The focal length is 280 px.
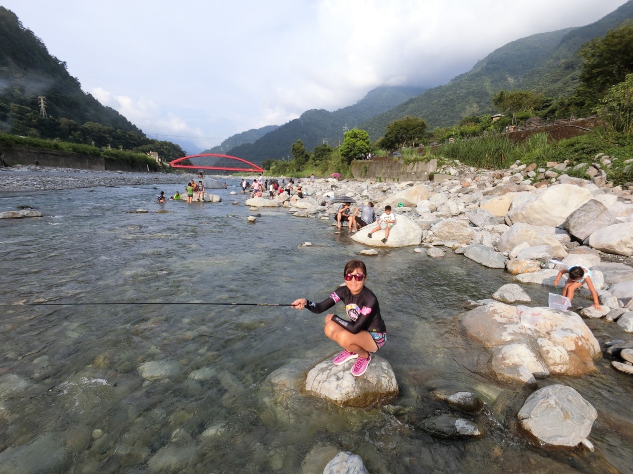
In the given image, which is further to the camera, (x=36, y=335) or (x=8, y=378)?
(x=36, y=335)

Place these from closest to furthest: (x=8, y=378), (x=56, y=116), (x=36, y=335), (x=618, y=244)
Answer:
(x=8, y=378) < (x=36, y=335) < (x=618, y=244) < (x=56, y=116)

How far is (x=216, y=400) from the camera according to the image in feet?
10.2

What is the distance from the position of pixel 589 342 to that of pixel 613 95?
18315mm

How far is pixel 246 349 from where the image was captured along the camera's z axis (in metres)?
4.05

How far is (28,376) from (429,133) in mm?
78146

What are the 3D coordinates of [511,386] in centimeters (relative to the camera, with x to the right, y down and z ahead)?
(235, 180, 340)

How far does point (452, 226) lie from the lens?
10273mm

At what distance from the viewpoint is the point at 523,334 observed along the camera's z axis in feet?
13.1

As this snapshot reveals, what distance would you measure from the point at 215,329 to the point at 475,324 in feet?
13.7

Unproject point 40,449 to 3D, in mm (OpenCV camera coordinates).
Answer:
(-2392, 1844, 2445)

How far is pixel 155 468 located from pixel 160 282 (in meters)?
4.25

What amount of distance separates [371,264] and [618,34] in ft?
125

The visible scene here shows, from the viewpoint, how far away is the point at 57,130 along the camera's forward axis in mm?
65688

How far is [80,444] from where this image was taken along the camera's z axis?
2508mm

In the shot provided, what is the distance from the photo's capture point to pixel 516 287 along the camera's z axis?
584 centimetres

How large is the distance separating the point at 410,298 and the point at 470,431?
3.33 meters

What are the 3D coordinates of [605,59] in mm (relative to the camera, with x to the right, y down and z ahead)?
(28279, -17403, 27609)

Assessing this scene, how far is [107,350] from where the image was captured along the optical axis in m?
3.77

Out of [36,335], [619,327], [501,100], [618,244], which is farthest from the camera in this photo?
[501,100]

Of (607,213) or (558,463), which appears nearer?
(558,463)

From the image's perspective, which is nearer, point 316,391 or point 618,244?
point 316,391

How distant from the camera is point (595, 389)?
340cm
